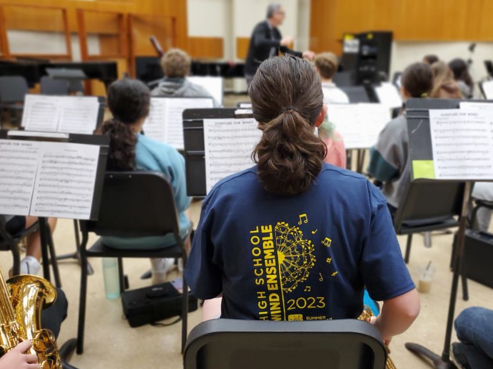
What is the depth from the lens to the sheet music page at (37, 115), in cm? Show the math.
Edges: (22, 113), (59, 113)
Real span across the view ≈ 25.9 cm
Apparent span = 59 − 22 = 37 px
Focal length ≈ 420 px
Depth = focal length × real span / apparent span = 420 × 25.9 / 37 = 294.0 cm
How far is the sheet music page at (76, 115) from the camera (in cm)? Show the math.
Edges: (59, 115), (99, 115)
Real span across the view ≈ 27.7 cm
Apparent span = 99 − 59 = 40 px
Depth = focal length × real span / apparent span = 420 × 27.7 / 40 = 290.9 cm
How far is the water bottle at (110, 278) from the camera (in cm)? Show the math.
Edges: (109, 257), (112, 299)
Real span across the view ≈ 27.2 cm
Apparent span = √((112 − 109)² + (299 − 257)²) = 42 px
Depth = focal length × real span / apparent span = 420 × 27.2 / 42 = 272.0 cm
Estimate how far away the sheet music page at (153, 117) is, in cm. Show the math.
Edges: (157, 97), (152, 138)
Real span across the view ≈ 30.0 cm
Apparent span = √((157 − 152)² + (138 − 97)²) = 41 px
Depth = focal length × real span / apparent span = 420 × 30.0 / 41 = 307.3 cm
